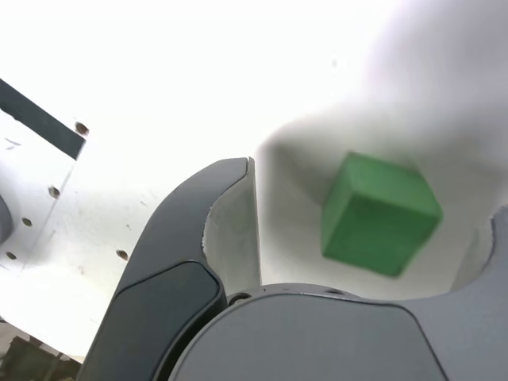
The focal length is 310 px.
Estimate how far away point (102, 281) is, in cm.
26.8
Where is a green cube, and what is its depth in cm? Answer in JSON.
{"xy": [380, 215], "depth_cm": 12.9}
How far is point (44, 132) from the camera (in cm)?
19.4
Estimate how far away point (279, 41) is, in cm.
13.9
